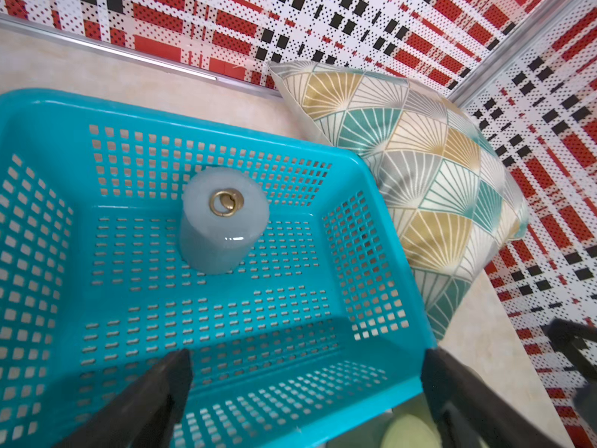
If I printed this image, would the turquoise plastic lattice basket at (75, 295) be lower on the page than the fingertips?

No.

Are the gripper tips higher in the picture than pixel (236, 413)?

Yes.

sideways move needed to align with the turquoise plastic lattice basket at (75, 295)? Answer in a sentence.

The lateral move that lines the hand up with the turquoise plastic lattice basket is 20.2 centimetres to the left.

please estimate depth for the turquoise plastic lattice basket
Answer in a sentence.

The turquoise plastic lattice basket has a depth from the camera of 22.2 centimetres.

